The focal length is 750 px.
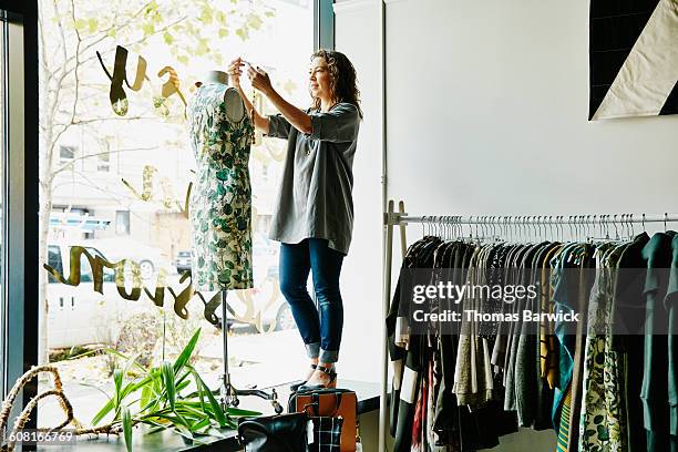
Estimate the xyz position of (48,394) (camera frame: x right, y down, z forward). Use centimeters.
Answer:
(-88, 51, 228)

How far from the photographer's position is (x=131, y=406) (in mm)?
2783

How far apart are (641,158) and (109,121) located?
6.66ft

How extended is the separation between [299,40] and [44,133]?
5.06 ft

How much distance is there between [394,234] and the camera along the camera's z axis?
140 inches

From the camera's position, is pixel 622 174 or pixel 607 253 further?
pixel 622 174

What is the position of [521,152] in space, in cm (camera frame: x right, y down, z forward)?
(78, -32, 322)

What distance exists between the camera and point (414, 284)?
116 inches

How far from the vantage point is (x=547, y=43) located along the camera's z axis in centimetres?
316

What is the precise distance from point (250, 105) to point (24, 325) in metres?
1.14

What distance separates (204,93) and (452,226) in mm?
1351

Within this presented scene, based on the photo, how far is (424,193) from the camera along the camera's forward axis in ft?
11.5

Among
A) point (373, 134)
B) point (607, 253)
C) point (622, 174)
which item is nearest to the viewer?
point (607, 253)

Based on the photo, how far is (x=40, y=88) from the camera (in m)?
2.51

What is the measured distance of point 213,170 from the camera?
8.34 ft

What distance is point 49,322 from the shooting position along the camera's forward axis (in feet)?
8.30

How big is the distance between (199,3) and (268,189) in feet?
2.96

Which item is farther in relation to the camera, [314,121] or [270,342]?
[270,342]

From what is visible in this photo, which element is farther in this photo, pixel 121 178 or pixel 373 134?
pixel 373 134

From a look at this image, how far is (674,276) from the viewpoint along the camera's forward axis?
235 cm

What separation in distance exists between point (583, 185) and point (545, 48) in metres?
0.60

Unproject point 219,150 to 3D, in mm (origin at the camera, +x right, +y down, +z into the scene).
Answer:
(-401, -256, 2535)

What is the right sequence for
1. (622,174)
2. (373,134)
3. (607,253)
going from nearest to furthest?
(607,253) → (622,174) → (373,134)
